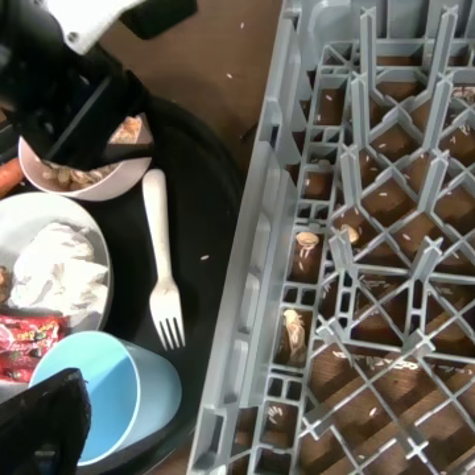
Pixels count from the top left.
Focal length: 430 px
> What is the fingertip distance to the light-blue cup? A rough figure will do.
21 cm
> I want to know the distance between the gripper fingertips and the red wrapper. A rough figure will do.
36 cm
